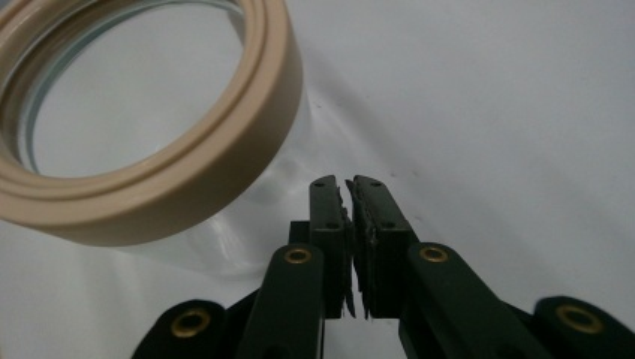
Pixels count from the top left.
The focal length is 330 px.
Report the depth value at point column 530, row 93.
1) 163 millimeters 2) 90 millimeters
1) 163 millimeters
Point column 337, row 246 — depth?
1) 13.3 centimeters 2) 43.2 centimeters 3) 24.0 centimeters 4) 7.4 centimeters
4) 7.4 centimeters
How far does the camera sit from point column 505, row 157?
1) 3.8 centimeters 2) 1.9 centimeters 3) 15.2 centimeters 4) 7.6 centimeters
3) 15.2 centimeters
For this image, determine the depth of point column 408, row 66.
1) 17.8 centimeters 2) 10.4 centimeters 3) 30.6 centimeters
1) 17.8 centimeters
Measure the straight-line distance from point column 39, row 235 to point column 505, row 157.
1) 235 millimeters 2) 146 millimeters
1) 235 millimeters
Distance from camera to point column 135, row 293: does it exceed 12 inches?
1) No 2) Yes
1) No
